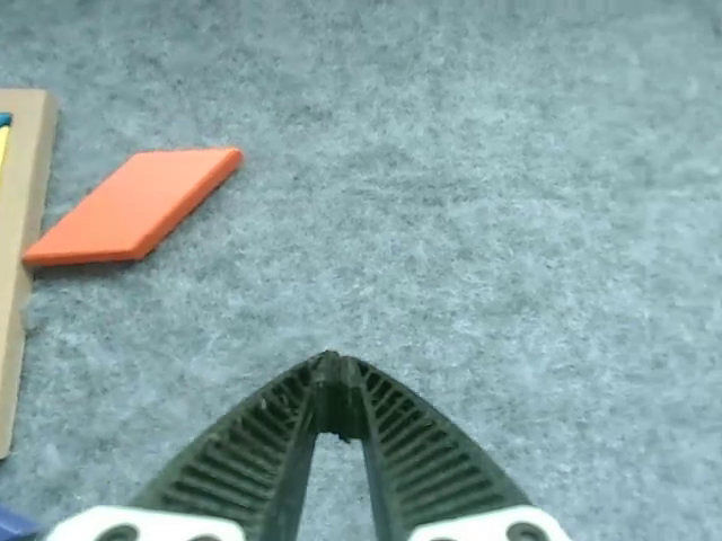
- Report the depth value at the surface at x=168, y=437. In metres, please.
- 0.154 metres.
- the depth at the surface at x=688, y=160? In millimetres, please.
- 190 millimetres.
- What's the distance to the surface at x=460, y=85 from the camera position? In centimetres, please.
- 19.5 centimetres.
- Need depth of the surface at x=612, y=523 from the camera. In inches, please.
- 6.0 inches.
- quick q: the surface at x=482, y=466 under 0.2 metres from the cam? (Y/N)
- Y.
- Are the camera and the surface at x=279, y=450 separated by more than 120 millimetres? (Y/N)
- N.
